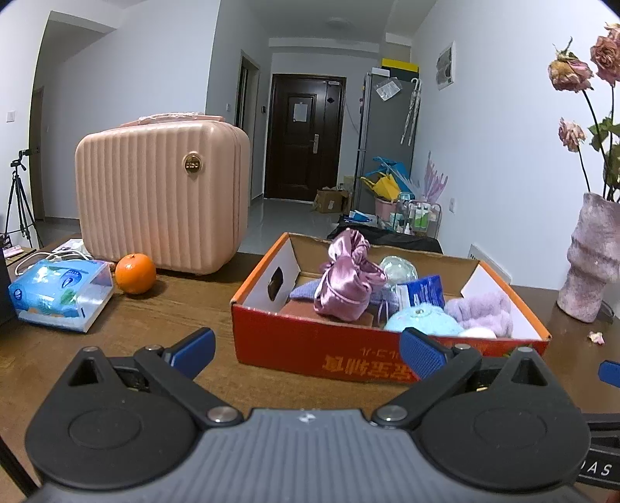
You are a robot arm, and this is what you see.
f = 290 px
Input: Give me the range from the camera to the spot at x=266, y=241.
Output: about 287.2 cm
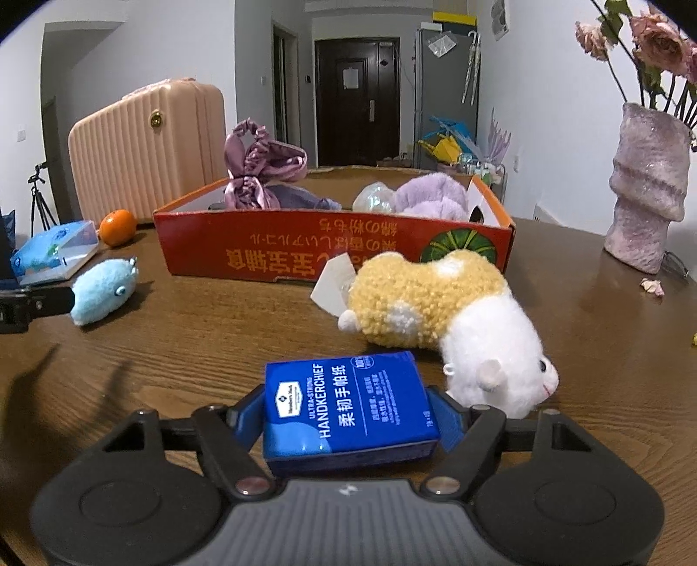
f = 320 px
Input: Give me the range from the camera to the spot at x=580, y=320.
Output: about 23.6 cm
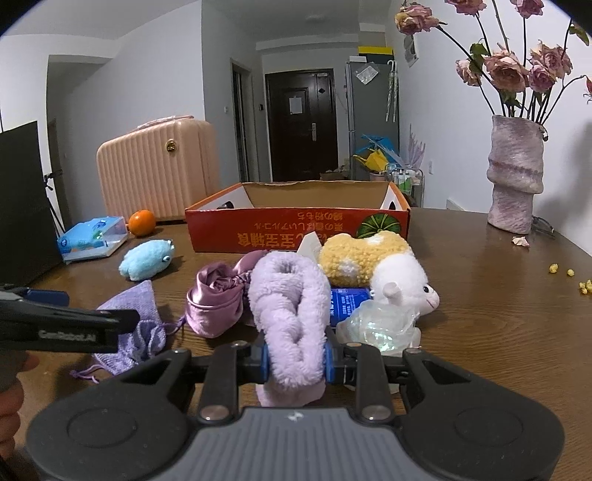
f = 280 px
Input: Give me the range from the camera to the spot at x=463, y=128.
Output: about 104.5 cm
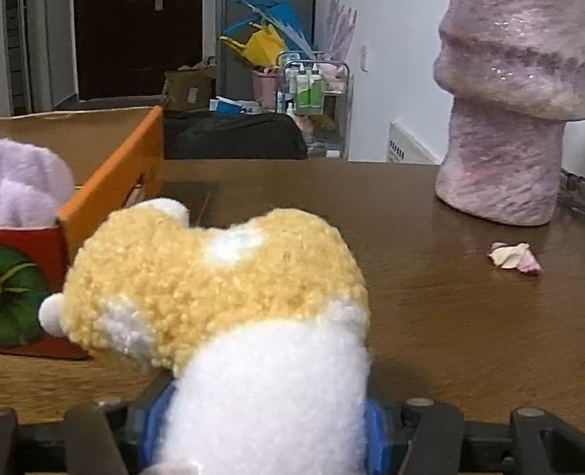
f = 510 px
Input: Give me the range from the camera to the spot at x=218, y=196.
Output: about 41.3 cm
